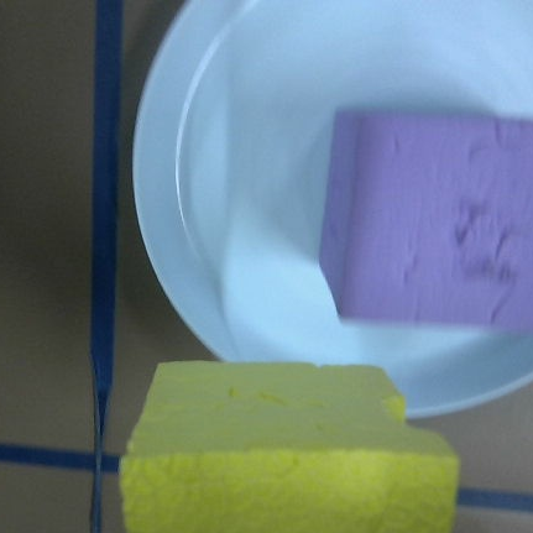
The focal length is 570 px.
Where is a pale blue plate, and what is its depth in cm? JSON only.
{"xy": [198, 221], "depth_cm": 23.1}
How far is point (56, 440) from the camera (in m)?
0.267
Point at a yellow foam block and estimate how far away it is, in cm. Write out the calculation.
Pixel: (288, 482)
Edge pixels: (120, 477), (458, 477)
Size in pixels = 458 − 120 = 338 px
Actual size ≈ 6.2 cm
Depth = focal length × actual size ÷ size in pixels = 570 × 6.2 ÷ 338 = 10.5 cm
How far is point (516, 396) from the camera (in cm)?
25.1
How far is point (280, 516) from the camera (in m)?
0.106
